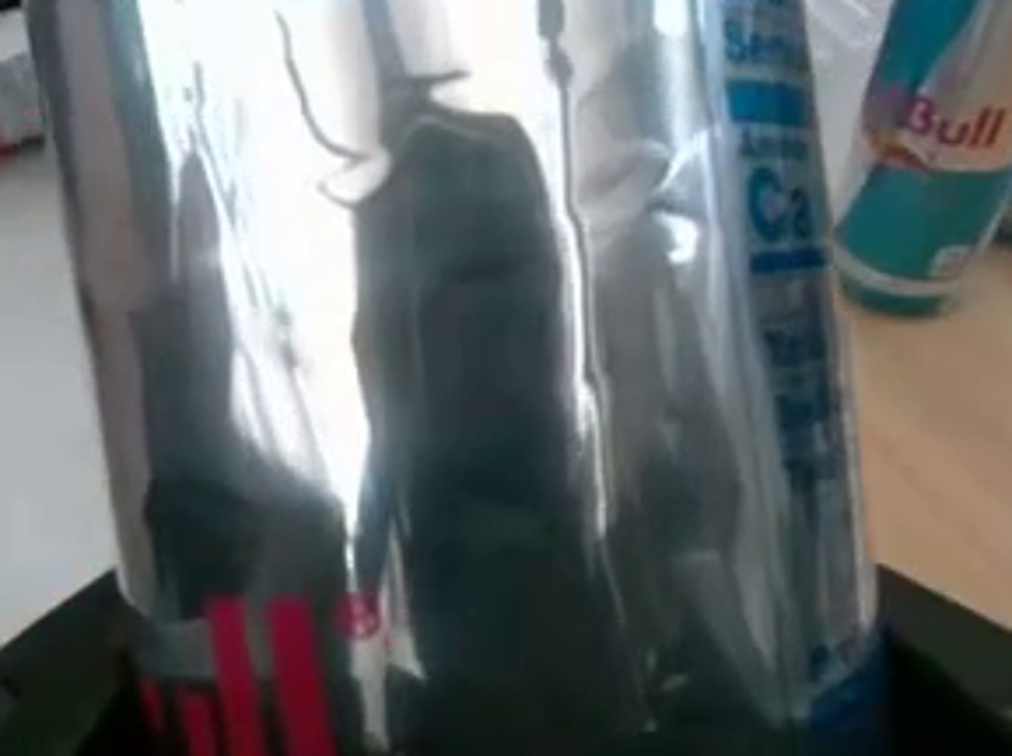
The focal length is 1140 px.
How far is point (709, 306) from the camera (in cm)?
6.9
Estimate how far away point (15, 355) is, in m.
0.47
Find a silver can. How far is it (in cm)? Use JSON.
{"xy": [449, 306], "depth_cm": 6.7}
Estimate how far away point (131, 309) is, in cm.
7.5
